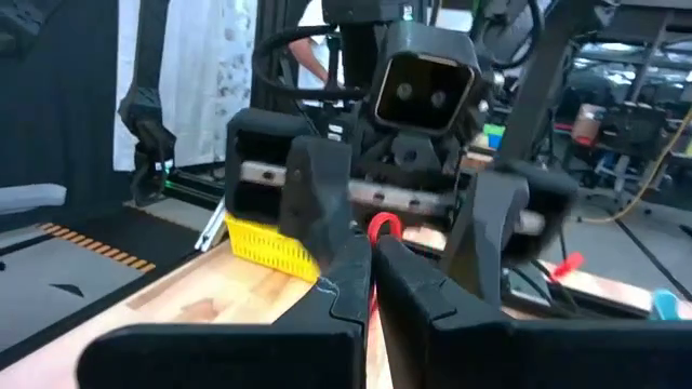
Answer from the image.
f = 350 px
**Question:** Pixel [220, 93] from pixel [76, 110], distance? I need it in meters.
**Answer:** 1.26 meters

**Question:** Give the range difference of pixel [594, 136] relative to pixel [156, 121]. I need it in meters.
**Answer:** 2.82 meters

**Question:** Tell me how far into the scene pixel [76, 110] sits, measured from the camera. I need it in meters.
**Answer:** 1.92 meters

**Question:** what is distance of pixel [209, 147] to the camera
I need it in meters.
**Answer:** 3.06 meters

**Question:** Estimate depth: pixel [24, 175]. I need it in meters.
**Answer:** 1.76 meters

